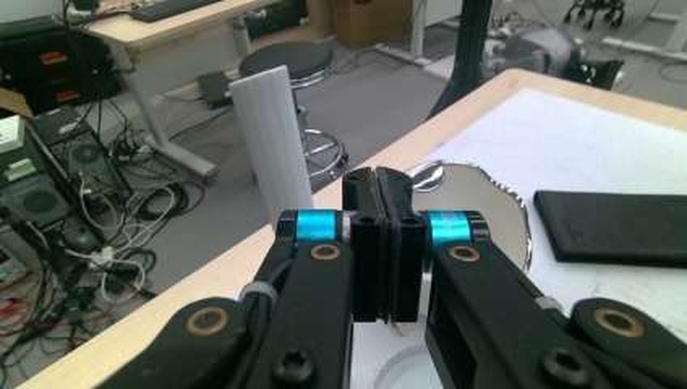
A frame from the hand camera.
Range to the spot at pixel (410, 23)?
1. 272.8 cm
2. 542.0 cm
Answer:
1
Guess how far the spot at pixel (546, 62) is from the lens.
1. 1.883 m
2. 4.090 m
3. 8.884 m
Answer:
1
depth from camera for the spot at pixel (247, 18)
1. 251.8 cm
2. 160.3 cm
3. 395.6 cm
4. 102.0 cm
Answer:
1
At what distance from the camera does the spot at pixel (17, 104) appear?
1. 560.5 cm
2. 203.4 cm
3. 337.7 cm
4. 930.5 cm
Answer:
2
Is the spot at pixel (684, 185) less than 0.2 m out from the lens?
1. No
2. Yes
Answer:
1
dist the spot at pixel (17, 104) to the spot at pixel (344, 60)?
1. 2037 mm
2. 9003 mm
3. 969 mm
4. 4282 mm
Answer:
1
